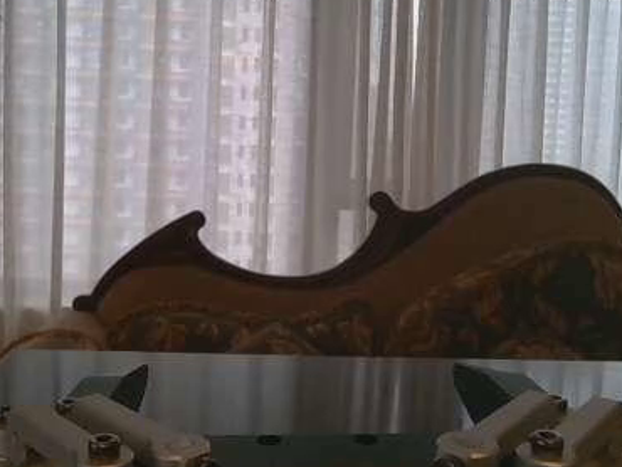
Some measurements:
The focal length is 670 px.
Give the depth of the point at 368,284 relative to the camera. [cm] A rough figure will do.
196 cm
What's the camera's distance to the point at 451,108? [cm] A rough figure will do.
264 cm
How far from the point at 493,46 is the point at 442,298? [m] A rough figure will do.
1.30 m
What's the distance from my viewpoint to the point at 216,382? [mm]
588 mm
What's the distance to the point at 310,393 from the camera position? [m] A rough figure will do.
0.57 m
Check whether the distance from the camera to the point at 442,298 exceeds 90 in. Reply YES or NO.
NO
